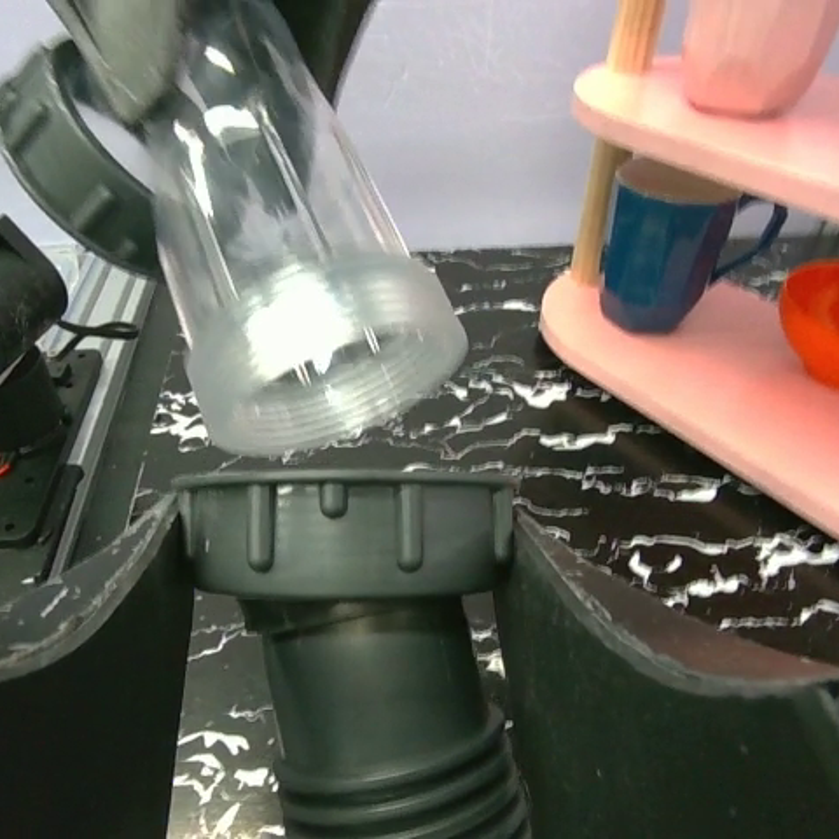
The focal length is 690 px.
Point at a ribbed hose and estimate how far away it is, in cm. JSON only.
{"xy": [394, 741], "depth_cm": 11.2}
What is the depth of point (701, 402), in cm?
45.9
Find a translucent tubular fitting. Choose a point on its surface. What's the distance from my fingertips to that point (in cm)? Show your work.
Where the fingertips would meet: pixel (351, 516), depth ≈ 14.9 cm
Translucent tubular fitting: pixel (320, 331), depth ≈ 12.2 cm
Forward = object depth - fingertip depth = 12.2 - 14.9 = -2.7 cm
Right of the fingertips ≈ -0.5 cm
Down from the fingertips ≈ -3.6 cm
Straight-line distance = √(forward² + right² + down²) = √((-2.7)² + (-0.5)² + (-3.6)²) = 4.5 cm
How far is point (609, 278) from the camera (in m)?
0.51
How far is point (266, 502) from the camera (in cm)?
10.6
